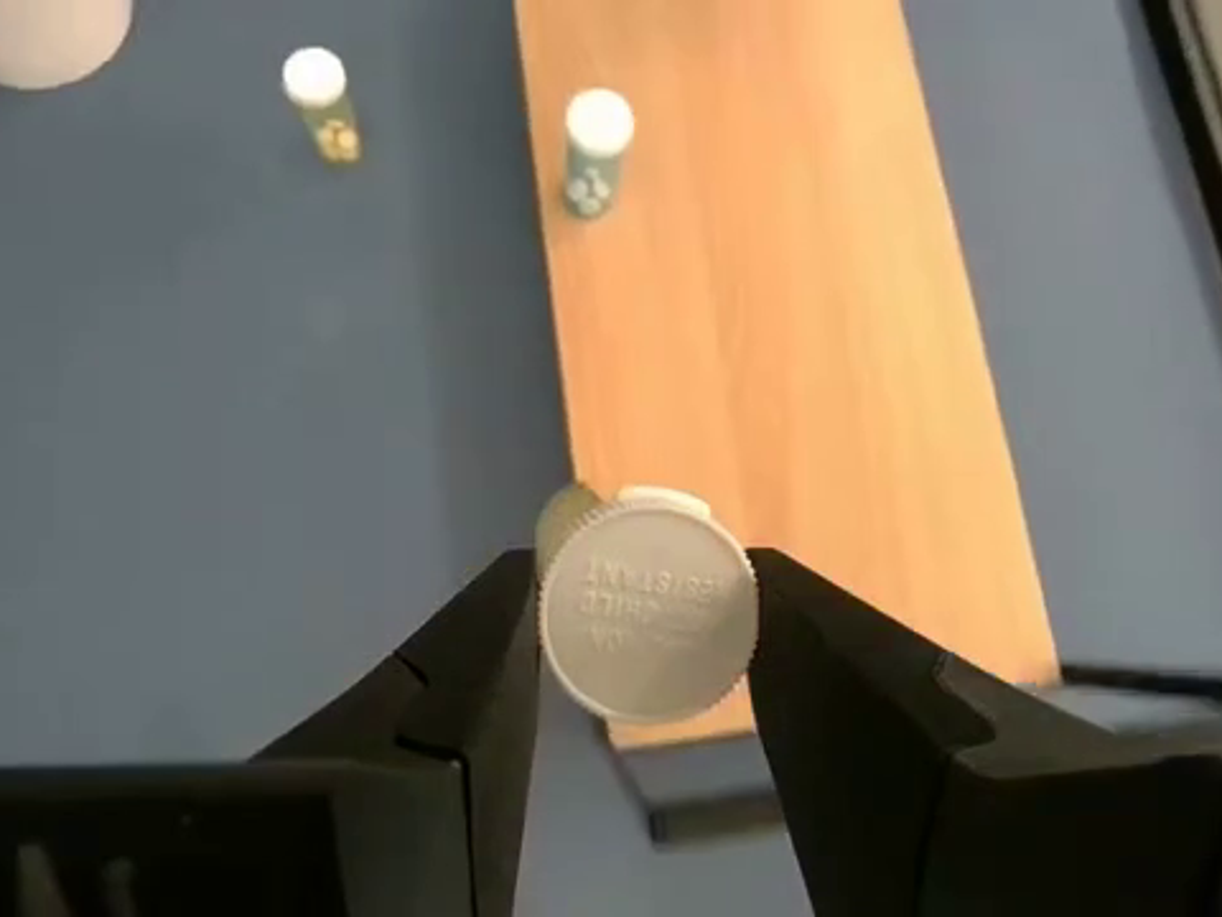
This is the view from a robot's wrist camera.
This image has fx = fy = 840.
[request] What width must the gripper clear to close on the white cap at (596, 113)? Tell me briefly.
[reply] Maybe 1.0 in.
